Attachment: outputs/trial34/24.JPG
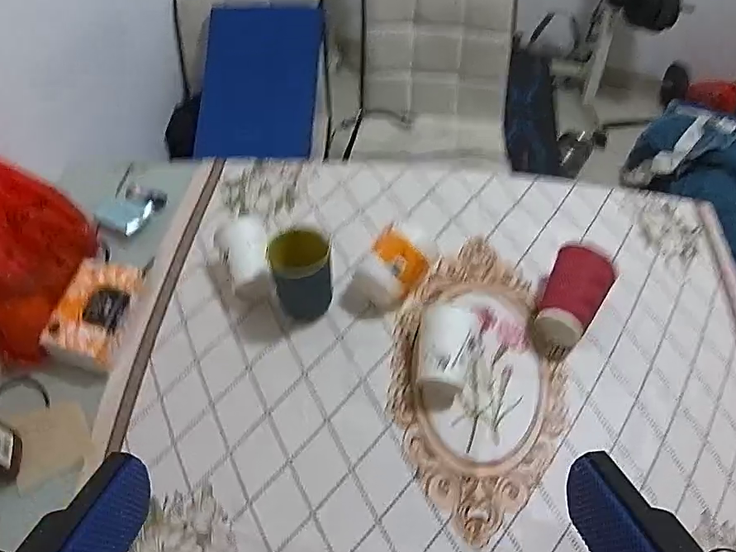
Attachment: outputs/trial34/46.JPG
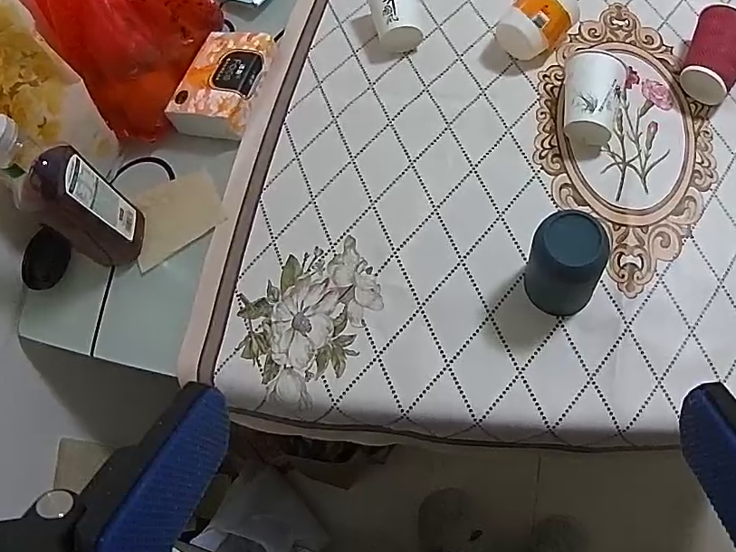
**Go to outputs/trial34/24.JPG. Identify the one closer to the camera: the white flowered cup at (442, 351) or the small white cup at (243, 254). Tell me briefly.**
The white flowered cup is nearer.

